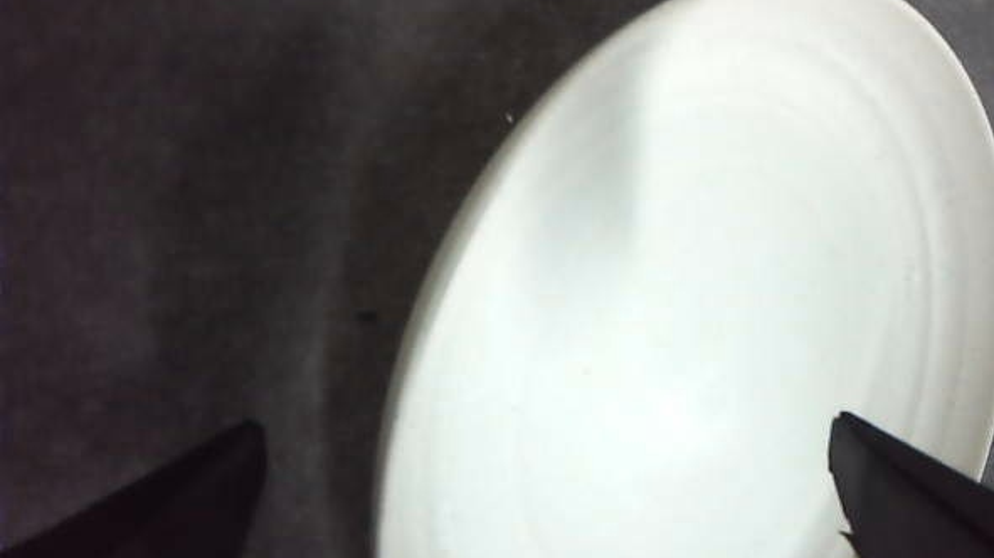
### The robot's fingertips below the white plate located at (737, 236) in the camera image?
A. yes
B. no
A. yes

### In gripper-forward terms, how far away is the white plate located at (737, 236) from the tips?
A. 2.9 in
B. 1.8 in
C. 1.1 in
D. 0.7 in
A. 2.9 in

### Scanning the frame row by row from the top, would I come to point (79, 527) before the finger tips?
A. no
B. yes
A. no

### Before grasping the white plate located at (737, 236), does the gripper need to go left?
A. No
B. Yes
A. No

